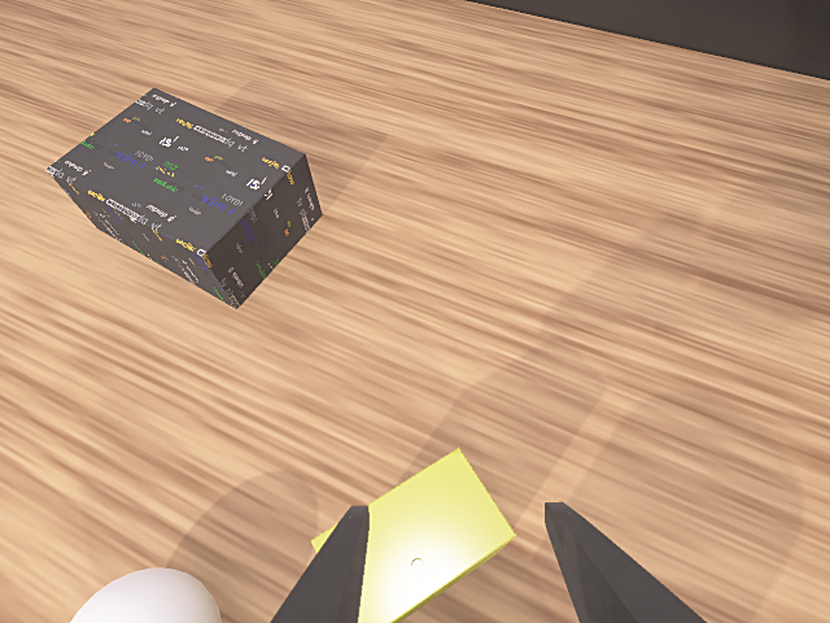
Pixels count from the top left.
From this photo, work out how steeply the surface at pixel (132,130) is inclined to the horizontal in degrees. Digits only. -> 0
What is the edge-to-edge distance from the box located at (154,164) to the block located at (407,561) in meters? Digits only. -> 0.15
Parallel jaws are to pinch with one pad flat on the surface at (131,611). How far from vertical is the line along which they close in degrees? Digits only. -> 29
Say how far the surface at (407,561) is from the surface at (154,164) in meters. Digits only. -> 0.26
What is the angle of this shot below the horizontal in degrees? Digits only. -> 59
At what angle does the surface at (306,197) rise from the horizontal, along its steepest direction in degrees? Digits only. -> 90
